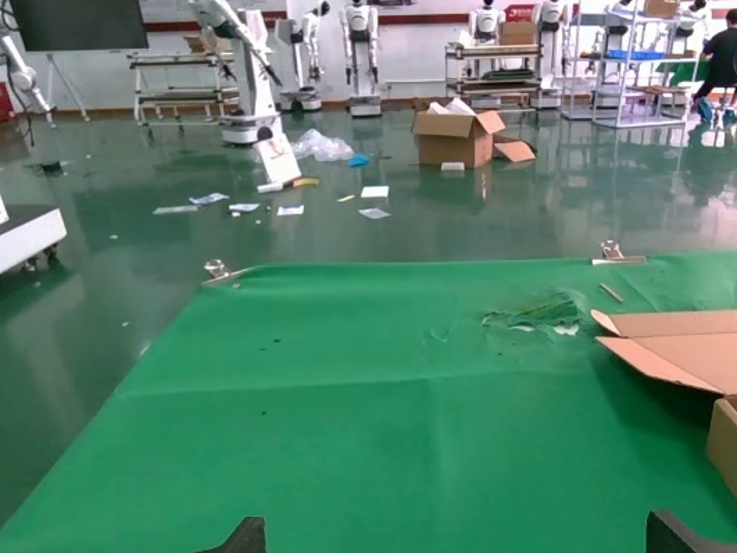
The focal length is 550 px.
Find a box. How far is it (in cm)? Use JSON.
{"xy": [514, 32], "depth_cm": 500.0}
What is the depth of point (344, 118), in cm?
558.4
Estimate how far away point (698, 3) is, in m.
4.706
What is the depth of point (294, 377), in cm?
53.7
